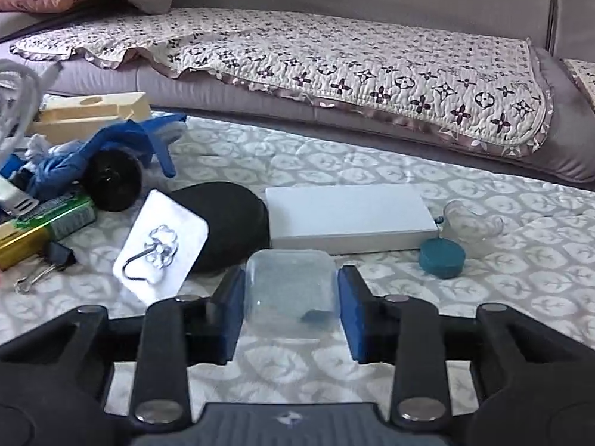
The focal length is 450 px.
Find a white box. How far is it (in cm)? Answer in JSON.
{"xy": [331, 218], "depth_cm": 23.1}
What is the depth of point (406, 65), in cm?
68.0
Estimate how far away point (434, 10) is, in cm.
112.8
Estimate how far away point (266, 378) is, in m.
0.158
